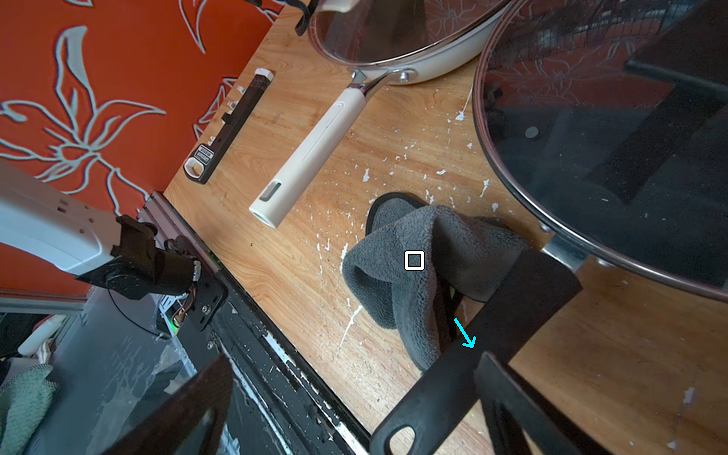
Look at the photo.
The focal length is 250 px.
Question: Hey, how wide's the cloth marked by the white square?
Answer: 0.139 m

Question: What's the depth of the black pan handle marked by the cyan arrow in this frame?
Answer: 0.156 m

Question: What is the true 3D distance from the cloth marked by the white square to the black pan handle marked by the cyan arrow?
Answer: 0.061 m

